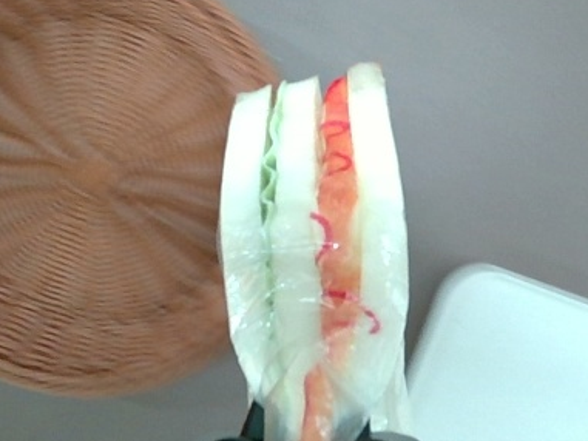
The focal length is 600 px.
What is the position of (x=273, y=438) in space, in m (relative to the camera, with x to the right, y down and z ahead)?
(-0.004, 0.046, 0.128)

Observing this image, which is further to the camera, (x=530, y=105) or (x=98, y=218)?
(x=98, y=218)

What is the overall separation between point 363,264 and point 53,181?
0.37 metres

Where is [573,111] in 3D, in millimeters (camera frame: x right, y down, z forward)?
(203, -79, 415)

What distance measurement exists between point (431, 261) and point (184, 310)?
0.18m

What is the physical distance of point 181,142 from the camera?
1.432 feet

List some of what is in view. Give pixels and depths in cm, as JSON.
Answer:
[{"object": "reddish-brown woven basket", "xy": [34, 167], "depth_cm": 45.0}, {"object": "sandwich", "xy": [317, 252], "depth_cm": 14.1}]

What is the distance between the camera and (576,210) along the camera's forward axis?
42.5 centimetres

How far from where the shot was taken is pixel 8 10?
41.9cm

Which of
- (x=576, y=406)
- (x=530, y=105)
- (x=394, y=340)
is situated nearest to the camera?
(x=394, y=340)

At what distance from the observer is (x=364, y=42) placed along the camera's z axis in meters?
0.42

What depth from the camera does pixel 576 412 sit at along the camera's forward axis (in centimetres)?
44.6

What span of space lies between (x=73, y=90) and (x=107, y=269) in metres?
0.13

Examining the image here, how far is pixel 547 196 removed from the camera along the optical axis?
0.42 meters

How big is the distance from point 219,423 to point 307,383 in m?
0.37

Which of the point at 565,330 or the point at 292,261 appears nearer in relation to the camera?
the point at 292,261

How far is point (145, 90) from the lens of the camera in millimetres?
434

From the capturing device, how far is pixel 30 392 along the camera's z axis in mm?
482
